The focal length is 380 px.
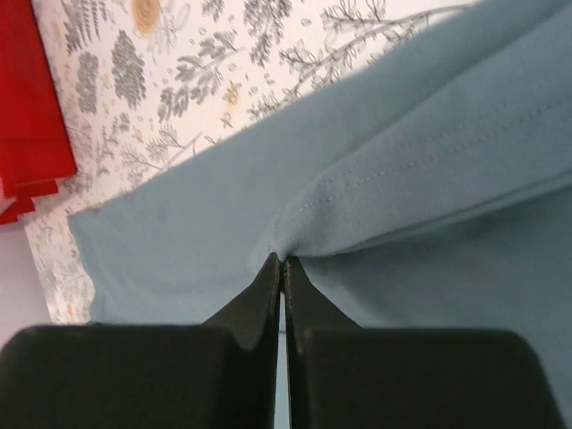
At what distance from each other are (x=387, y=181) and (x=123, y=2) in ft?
0.89

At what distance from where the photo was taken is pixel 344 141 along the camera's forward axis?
178 mm

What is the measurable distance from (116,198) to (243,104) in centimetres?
19.8

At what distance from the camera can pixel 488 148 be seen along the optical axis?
0.13 m

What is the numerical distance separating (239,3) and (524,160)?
17.1 cm

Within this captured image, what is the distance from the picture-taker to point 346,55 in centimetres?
17.6

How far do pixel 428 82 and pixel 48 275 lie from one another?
2.311 ft

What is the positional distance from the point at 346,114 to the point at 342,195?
38mm

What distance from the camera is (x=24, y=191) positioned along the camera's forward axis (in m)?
0.44

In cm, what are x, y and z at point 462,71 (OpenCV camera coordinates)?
(6.5, -5.2, 13.8)

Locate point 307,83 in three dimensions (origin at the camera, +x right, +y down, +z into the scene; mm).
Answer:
(11, -67, 194)

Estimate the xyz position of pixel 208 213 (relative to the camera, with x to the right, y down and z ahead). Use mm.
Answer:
(-54, -1, 270)

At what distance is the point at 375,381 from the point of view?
3.1 centimetres

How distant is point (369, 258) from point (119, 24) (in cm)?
28.3

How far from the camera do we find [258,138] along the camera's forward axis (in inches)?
8.56

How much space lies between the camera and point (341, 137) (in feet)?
0.58

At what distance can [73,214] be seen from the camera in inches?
17.75

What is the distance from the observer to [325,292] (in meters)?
0.20

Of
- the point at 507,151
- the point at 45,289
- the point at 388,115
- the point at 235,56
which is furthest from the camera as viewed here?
the point at 45,289

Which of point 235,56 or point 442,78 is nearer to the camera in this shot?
point 442,78

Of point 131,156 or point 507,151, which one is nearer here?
point 507,151

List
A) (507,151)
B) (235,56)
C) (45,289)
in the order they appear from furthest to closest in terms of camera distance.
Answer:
(45,289), (235,56), (507,151)

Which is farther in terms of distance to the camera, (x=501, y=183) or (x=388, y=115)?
(x=388, y=115)
